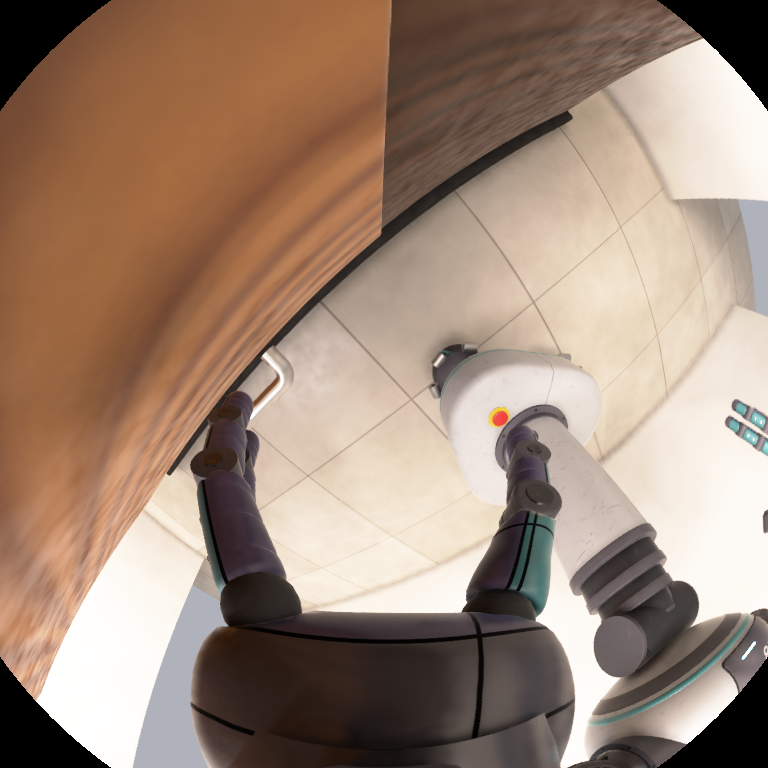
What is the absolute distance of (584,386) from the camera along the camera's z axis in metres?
0.516

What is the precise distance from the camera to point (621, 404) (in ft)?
2.747

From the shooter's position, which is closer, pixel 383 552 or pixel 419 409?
pixel 419 409

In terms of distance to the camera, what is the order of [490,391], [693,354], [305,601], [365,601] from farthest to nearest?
[305,601]
[365,601]
[693,354]
[490,391]

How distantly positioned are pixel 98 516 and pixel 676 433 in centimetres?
150.3

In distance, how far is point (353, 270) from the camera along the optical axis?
2.116ft

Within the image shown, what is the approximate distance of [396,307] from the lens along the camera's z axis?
70.6cm

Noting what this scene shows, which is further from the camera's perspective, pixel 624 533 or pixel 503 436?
pixel 503 436

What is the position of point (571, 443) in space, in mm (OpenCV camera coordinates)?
(337, 107, 427)

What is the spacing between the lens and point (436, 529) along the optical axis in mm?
1048

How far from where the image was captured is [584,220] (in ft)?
1.942

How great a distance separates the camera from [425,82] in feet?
0.293

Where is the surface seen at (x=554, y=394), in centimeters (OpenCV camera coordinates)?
(35.7, 2.2, 52.1)

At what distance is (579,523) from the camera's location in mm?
299

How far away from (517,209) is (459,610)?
4.714ft

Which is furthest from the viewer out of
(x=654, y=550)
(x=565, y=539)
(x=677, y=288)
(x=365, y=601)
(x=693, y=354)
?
(x=365, y=601)

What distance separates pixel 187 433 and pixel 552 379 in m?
0.644

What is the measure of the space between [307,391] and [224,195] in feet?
2.567

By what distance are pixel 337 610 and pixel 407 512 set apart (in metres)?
0.957

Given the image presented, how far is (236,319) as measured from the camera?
4.87 inches

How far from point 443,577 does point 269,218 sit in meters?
1.420

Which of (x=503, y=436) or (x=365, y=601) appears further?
(x=365, y=601)

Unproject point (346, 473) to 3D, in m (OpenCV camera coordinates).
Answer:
(-0.126, 0.300, 0.916)
